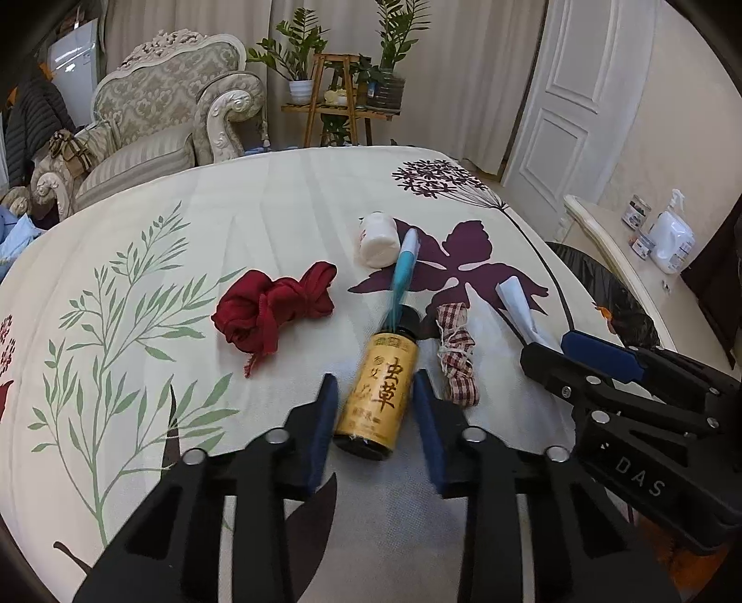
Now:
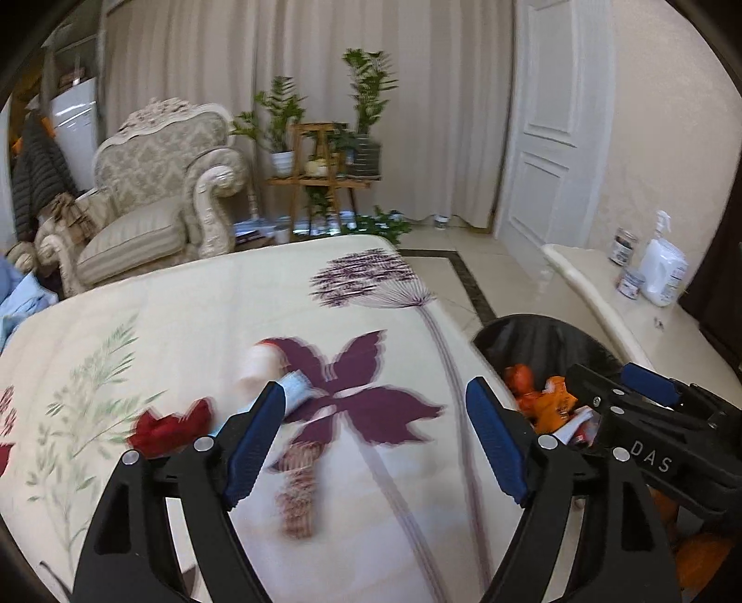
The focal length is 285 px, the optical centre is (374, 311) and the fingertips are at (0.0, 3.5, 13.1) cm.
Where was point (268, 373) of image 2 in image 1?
[395, 239]
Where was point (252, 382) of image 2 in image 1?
[381, 246]
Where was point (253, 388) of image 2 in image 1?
[376, 255]
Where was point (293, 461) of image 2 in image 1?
[450, 320]
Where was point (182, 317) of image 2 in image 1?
[249, 199]
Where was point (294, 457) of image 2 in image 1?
[448, 316]
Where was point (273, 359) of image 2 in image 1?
[395, 227]
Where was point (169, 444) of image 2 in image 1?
[282, 315]
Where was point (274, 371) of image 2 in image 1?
[397, 240]
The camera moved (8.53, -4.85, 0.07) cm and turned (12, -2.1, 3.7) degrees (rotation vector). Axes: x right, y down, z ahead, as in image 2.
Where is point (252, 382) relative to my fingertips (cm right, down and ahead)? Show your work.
Match in image 1: (381, 246)
Lens distortion: too large to triangulate
Depth ≈ 16.4 cm
Right of the camera ≈ -7.7 cm
Down from the camera ≈ 4.5 cm
Offset = (right, down, depth) − fingertips = (-7.7, 4.5, 16.4) − (0.0, 3.5, 13.1) = (-7.7, 1.0, 3.3) cm
Between the fingers? no
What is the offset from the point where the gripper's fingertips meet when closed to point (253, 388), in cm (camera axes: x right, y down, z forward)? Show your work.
Match in image 1: (376, 255)
Lens distortion: too large to triangulate
Depth ≈ 16.5 cm
Right of the camera ≈ -7.7 cm
Down from the camera ≈ 4.9 cm
Offset = (right, down, depth) − fingertips = (-7.7, 4.9, 16.5) − (0.0, 3.5, 13.1) = (-7.7, 1.4, 3.4) cm
Between the fingers? no
